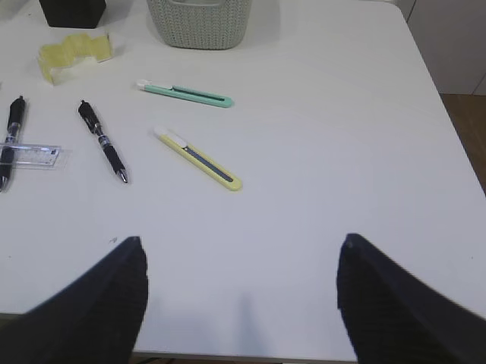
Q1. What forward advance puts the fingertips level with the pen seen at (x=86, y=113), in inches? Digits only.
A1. 13.6

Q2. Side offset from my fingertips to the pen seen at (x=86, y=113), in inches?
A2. left: 7.1

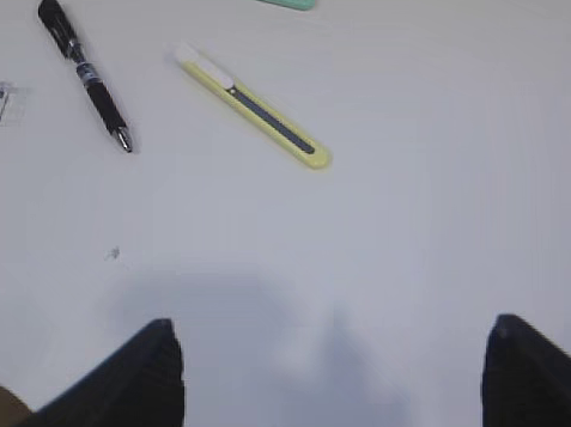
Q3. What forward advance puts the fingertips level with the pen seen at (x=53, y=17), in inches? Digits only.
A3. 12.7

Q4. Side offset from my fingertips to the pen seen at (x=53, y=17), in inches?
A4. left: 7.1

